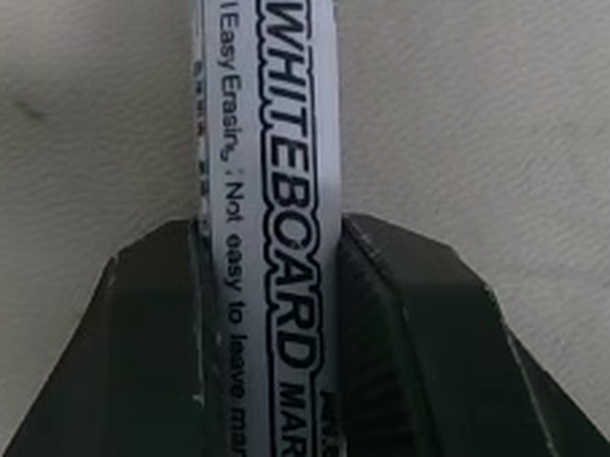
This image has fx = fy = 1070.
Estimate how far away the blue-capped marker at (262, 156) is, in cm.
9.0
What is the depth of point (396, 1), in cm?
10.9
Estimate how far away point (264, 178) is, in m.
0.09
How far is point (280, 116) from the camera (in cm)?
9.1
